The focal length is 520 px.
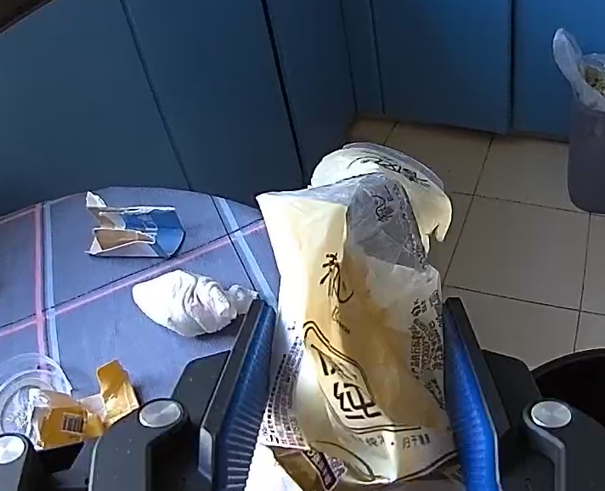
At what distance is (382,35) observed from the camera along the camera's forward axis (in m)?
1.310

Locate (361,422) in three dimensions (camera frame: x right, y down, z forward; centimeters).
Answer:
(1.0, 3.3, 9.3)

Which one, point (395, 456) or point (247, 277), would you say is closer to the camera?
point (395, 456)

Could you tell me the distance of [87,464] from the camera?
76 millimetres

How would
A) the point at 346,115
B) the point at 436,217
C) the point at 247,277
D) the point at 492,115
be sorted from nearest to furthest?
the point at 436,217 → the point at 247,277 → the point at 492,115 → the point at 346,115

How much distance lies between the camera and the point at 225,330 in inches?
13.24

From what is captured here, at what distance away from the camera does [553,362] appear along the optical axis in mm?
336

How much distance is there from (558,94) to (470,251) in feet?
1.609

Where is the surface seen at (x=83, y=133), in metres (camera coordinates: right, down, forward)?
(-0.316, -0.152, 0.695)

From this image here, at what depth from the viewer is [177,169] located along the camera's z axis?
2.949ft

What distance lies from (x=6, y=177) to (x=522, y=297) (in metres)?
0.950

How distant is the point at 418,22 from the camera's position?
123.4 centimetres

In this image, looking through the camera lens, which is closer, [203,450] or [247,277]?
[203,450]

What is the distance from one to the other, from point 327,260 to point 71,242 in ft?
1.273

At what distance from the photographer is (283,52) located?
1.098m

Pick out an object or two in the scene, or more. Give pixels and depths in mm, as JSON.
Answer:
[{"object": "crumpled tissue", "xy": [188, 302], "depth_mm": 323}, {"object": "yellow snack bag", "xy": [358, 328], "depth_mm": 100}, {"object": "blue-and-white carton scrap", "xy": [132, 230], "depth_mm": 387}, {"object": "torn yellow wrapper", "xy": [77, 409], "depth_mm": 285}]

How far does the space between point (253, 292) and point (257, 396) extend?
250 millimetres

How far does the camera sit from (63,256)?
16.56 inches
